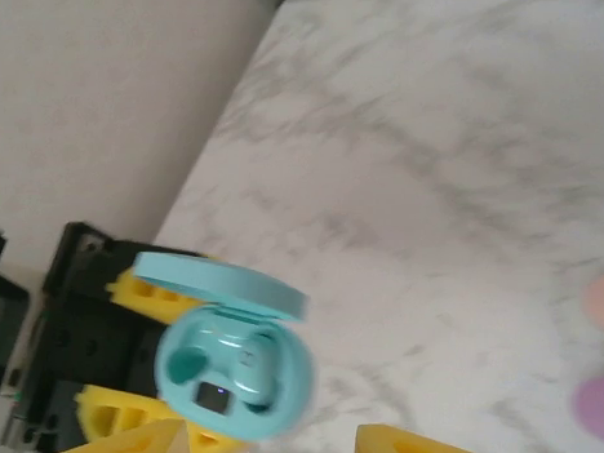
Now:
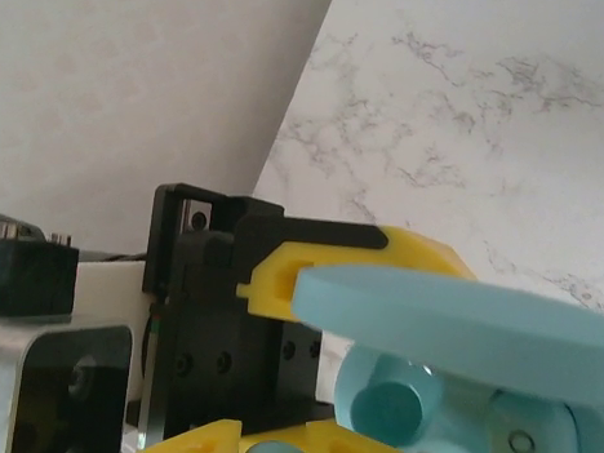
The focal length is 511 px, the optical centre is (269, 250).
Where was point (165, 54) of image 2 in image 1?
[52, 182]
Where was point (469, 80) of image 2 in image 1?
[297, 226]
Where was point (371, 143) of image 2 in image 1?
hidden
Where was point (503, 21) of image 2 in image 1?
[320, 189]
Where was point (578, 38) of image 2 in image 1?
[364, 205]
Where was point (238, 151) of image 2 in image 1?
hidden
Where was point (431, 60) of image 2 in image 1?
[271, 210]
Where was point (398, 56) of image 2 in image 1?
[247, 205]
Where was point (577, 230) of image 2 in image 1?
[367, 332]
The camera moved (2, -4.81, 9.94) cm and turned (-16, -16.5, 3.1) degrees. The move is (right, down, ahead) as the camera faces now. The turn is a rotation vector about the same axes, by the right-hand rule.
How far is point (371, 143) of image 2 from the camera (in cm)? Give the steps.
Match in image 1: hidden, so can't triangulate
Estimated depth ≈ 52.8 cm
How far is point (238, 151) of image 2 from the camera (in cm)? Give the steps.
Match in image 1: hidden, so can't triangulate
Estimated depth ≈ 73.5 cm
